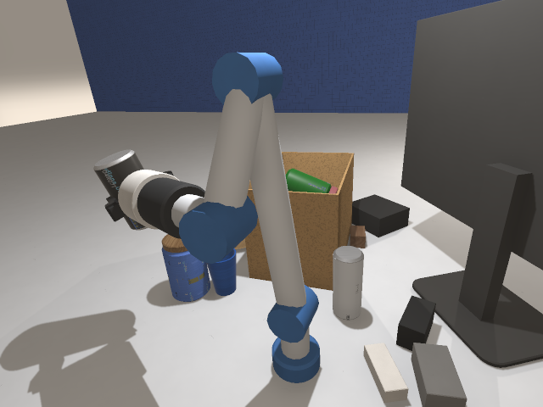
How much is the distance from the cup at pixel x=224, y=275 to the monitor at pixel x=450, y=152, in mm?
508 millimeters
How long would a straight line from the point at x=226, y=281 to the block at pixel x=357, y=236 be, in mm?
354 millimeters
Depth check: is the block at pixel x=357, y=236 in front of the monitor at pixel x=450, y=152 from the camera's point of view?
No
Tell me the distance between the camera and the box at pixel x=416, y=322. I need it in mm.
520 millimeters
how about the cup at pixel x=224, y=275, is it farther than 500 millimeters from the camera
Yes
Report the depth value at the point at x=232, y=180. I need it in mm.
325 millimeters
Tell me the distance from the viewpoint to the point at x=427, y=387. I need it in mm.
426 millimeters
